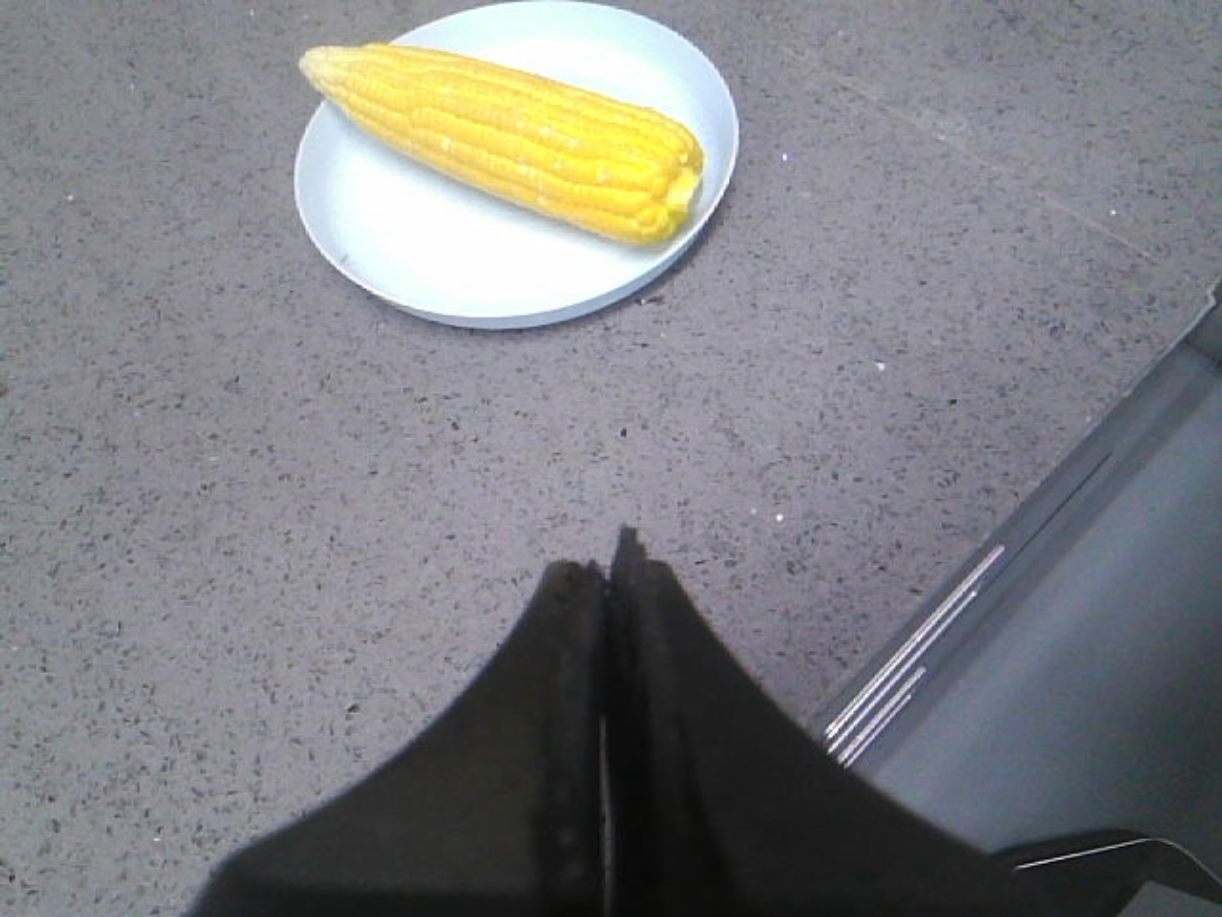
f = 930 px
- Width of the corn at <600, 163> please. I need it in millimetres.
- 47mm
